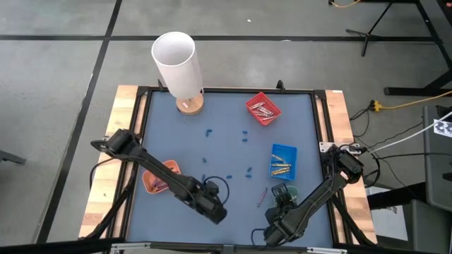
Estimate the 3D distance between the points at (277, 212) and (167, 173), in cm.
41.1
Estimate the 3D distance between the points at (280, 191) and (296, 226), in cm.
19.0
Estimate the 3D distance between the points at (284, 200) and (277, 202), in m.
0.039
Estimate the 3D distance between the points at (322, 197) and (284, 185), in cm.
19.8
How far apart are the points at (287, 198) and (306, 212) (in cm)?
18.9
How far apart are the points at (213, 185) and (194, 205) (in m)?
0.152
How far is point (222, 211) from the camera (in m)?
0.799
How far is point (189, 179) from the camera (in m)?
0.700
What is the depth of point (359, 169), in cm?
65.2
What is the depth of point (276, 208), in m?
0.806
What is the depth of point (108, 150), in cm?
67.1
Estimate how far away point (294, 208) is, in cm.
65.3
